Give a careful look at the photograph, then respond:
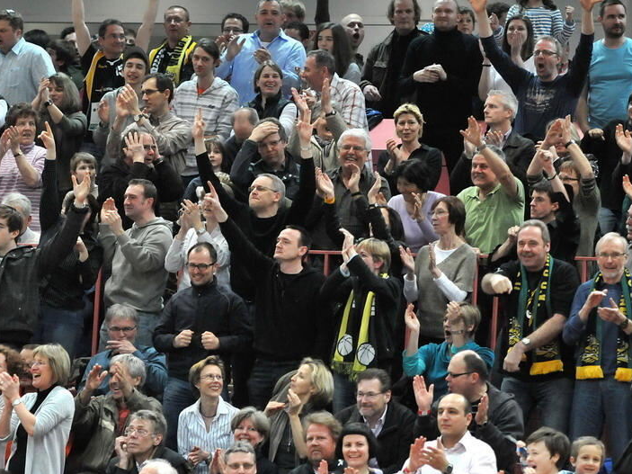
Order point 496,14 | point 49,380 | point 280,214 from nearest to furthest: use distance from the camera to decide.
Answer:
1. point 49,380
2. point 280,214
3. point 496,14

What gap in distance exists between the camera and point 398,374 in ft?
63.5

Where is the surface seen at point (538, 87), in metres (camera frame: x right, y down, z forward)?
(1.64, -1.10, 23.70)

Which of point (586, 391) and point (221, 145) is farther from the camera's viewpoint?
point (221, 145)

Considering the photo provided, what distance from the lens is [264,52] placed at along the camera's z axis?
2453 centimetres

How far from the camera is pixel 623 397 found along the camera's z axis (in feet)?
59.4

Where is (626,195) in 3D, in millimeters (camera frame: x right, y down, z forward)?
(2100, -280, 21817)

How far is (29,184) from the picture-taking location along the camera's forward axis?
22.6 meters

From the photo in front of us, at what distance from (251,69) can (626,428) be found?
8.67 meters

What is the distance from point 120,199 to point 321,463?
256 inches

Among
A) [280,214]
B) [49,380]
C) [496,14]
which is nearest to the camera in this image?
[49,380]

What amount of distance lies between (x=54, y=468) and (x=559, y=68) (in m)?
8.40

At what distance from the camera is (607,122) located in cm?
2484

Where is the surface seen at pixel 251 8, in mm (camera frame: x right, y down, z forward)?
(-736, -2598, 36596)

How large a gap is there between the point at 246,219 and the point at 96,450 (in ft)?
9.32

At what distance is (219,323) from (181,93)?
5407 millimetres

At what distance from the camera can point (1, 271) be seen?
65.0ft

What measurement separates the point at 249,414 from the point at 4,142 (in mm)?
5653

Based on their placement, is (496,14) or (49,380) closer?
(49,380)

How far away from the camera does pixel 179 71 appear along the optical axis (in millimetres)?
26663

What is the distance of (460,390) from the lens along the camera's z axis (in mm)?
17011

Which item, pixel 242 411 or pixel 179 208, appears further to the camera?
pixel 179 208

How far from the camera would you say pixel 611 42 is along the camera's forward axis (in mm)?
25262
